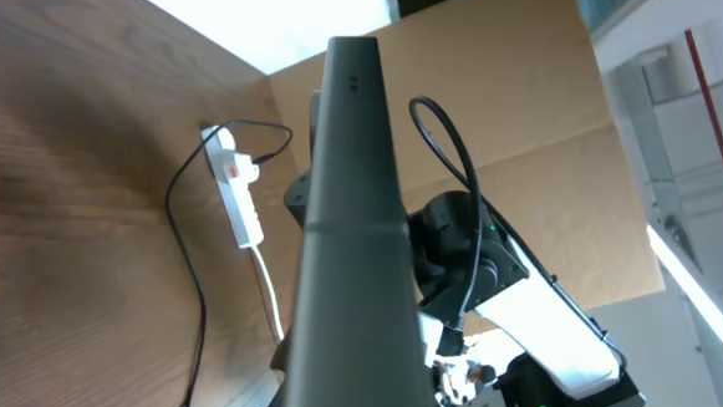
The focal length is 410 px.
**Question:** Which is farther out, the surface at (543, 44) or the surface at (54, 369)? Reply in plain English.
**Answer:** That would be the surface at (543, 44).

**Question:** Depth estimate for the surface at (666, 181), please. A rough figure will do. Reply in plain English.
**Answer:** 3473 mm or so.

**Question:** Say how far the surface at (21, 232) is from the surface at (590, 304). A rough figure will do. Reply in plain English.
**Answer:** Close to 1065 mm.

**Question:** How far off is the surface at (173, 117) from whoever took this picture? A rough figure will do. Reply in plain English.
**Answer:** Approximately 608 mm.

